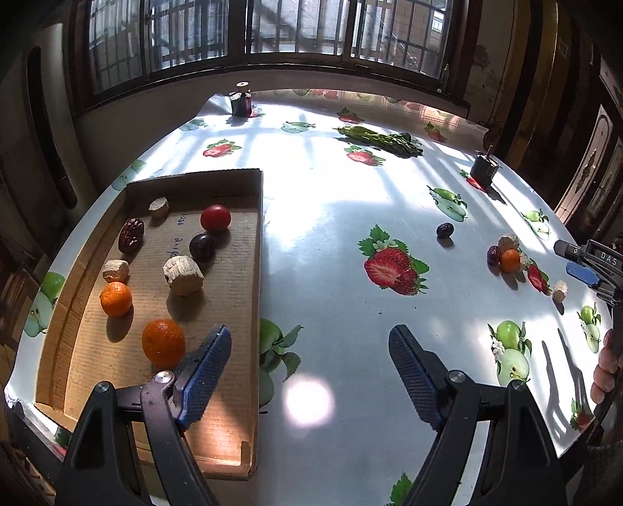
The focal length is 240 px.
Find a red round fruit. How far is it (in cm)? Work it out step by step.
Pixel: (217, 216)
Opposite edges: (215, 204), (215, 231)
Size in the image = 231 - 204 = 27 px
Physical size ~ 2.7 cm
Distance = focal length * physical size / size in the image = 240 * 2.7 / 27 = 24.0 cm
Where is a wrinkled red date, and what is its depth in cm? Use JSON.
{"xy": [131, 236], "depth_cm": 20.4}
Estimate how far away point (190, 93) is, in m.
0.960
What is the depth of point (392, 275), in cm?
22.4
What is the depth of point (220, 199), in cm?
27.5
